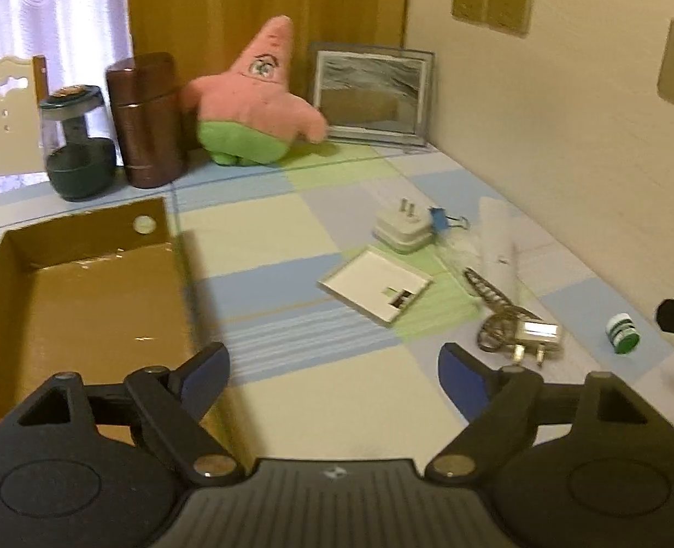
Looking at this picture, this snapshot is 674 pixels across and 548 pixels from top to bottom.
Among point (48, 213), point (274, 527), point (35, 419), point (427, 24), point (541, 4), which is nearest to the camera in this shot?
point (274, 527)

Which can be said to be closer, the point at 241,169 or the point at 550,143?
the point at 550,143

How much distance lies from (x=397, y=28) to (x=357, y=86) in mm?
166

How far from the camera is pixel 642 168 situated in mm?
352

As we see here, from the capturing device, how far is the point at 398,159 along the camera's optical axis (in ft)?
2.128

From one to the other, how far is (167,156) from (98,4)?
992mm

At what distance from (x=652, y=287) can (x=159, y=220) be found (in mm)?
586

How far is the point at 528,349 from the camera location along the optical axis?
0.357 m

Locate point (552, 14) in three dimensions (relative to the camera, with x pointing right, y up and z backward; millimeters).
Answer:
(276, 324, -388)

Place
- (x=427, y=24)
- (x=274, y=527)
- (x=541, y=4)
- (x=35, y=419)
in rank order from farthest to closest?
(x=427, y=24), (x=541, y=4), (x=35, y=419), (x=274, y=527)

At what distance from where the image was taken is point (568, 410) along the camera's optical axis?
8.3 centimetres

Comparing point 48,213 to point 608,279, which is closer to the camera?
point 608,279

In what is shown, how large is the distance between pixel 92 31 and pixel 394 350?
1422 mm

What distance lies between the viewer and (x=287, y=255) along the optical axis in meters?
0.456

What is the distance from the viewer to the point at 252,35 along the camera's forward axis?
0.577 metres

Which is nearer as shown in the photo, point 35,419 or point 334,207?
point 35,419

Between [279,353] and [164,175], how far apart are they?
1.202 ft

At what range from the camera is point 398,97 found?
64.4cm

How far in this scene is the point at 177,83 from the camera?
527 mm

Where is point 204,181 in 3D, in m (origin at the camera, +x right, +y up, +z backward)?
(-0.198, 0.136, -0.577)

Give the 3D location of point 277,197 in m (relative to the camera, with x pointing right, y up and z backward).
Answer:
(-0.081, 0.105, -0.550)

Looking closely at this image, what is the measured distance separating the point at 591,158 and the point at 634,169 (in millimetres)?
64

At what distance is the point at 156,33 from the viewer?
1.672ft
